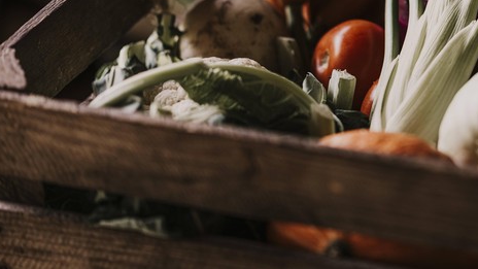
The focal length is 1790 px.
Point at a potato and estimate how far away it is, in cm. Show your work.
Location: (233, 28)
Edge pixels: (183, 26), (287, 30)
Apparent span = √((287 − 183)² + (30 − 26)²) = 104 px
True span ≈ 7.1 cm
Distance = focal length × true span ÷ apparent span = 1790 × 7.1 ÷ 104 = 122.2 cm
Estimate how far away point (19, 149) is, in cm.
102.8
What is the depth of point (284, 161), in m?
0.968
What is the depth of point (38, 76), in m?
1.102
